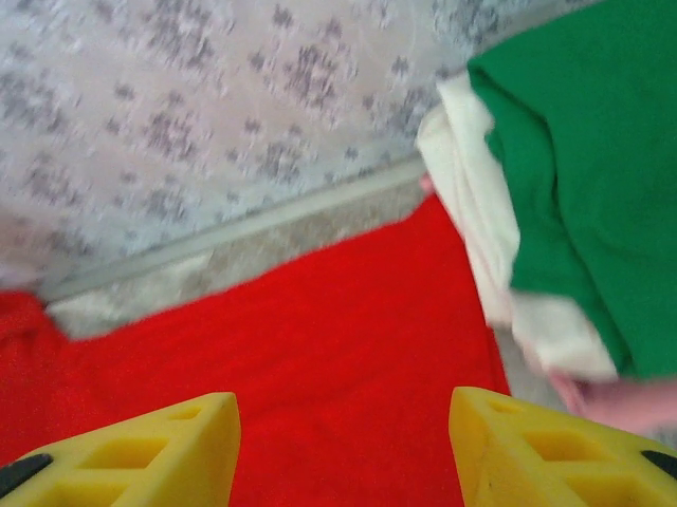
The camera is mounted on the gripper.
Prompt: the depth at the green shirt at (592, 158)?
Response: 0.197 metres or so.

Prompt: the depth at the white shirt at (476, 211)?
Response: 0.262 metres or so.

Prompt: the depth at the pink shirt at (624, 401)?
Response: 0.211 metres or so.

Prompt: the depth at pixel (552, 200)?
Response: 0.212 metres or so.

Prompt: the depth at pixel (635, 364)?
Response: 0.174 metres or so.

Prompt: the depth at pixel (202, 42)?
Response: 0.248 metres or so.

